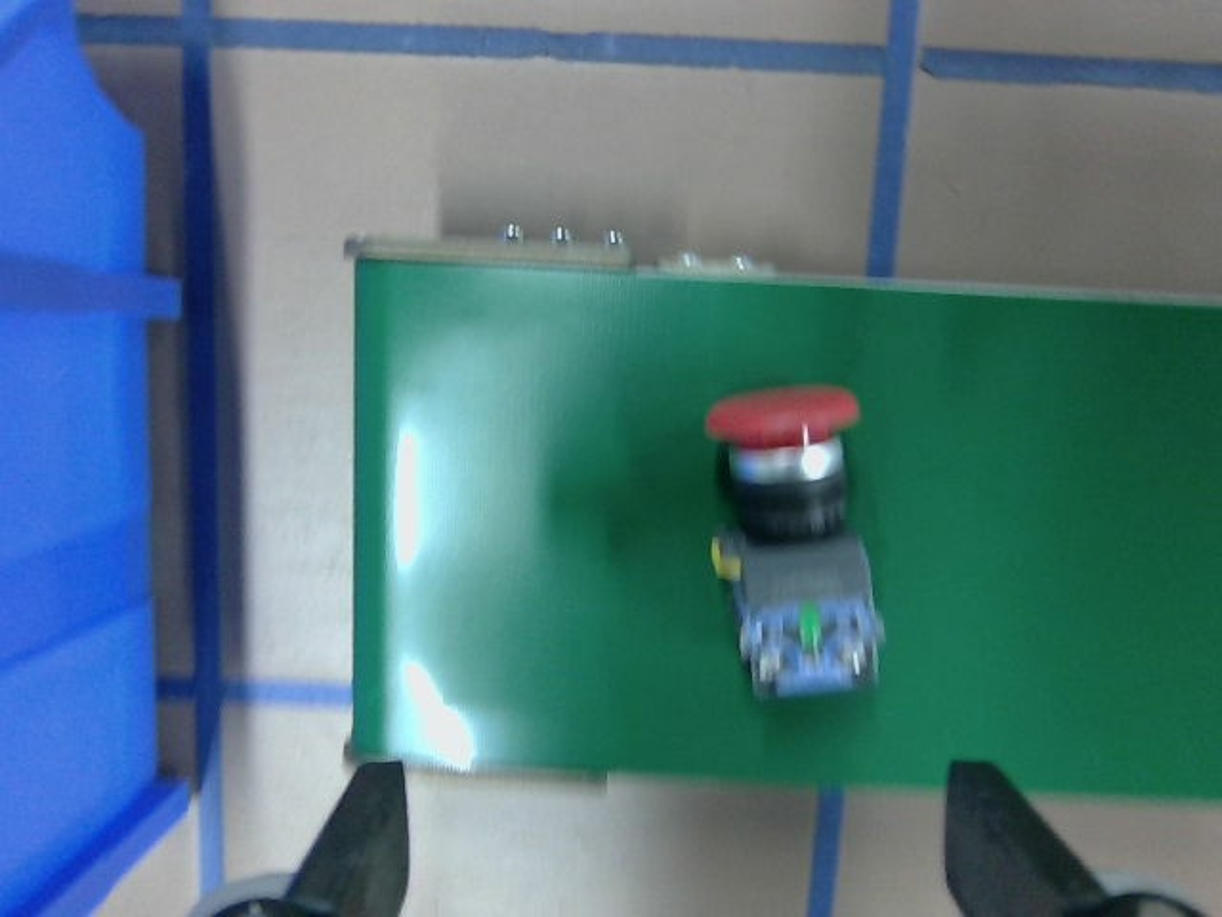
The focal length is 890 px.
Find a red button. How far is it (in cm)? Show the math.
Pixel: (799, 415)
Endpoints: (706, 425), (858, 410)
Size in pixels = sqrt((858 - 706)**2 + (425 - 410)**2) = 153 px
Real size ~ 4.2 cm
Depth = focal length * real size / size in pixels = 890 * 4.2 / 153 = 24.4 cm
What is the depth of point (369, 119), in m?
0.31
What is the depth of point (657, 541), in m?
0.26
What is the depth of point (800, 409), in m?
0.24
